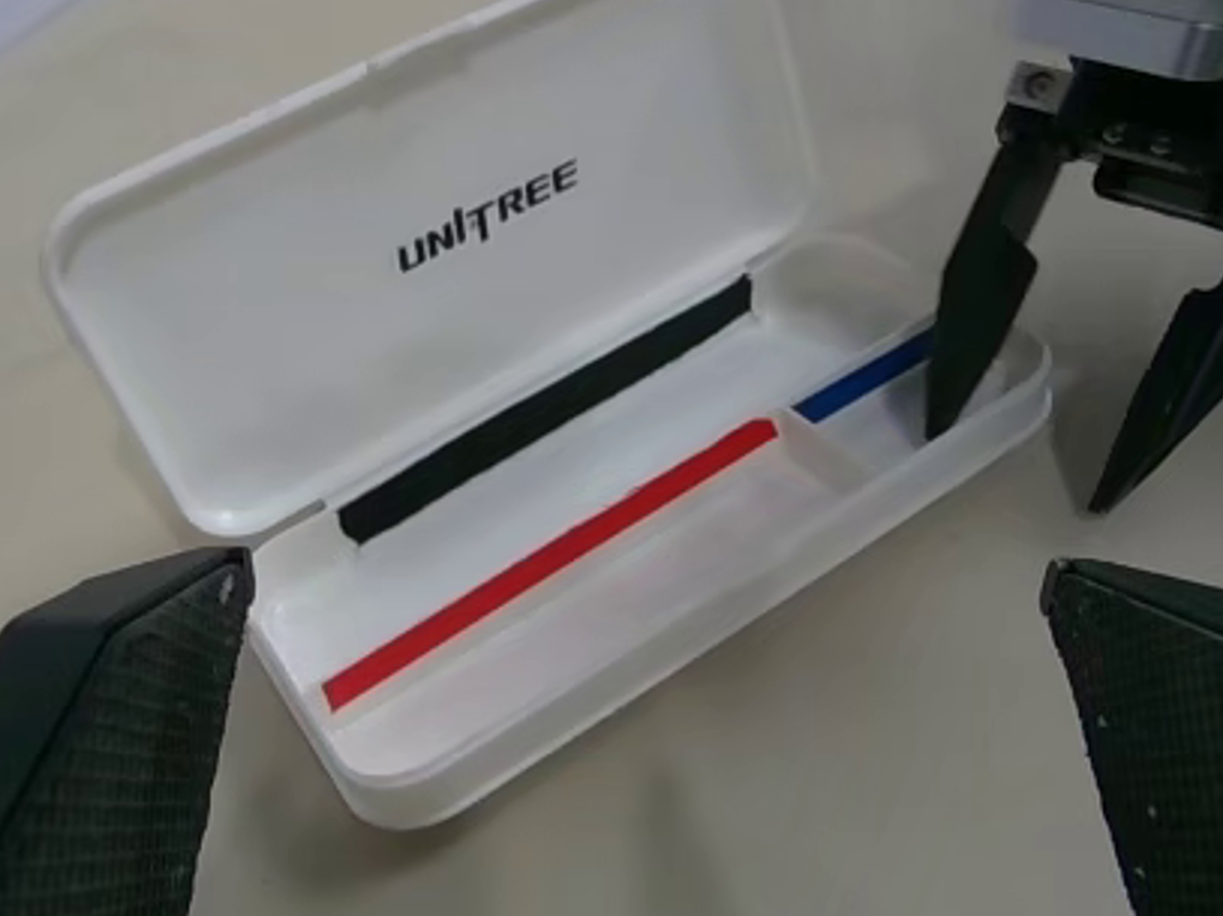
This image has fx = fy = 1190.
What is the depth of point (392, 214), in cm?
27.0
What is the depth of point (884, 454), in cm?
28.7
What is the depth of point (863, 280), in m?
0.33
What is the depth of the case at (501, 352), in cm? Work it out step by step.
Physical size ≈ 18.2 cm
Edge pixels: (220, 536), (809, 151)
Size in the image = √((809 - 220)² + (536 - 151)²) = 704 px
Depth = focal length × physical size / size in the image = 1190 × 18.2 / 704 = 30.8 cm
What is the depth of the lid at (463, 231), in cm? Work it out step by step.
Physical size ≈ 18.3 cm
Edge pixels: (113, 389), (792, 83)
Size in the image = √((792 - 113)² + (389 - 83)²) = 745 px
Depth = focal length × physical size / size in the image = 1190 × 18.3 / 745 = 29.2 cm
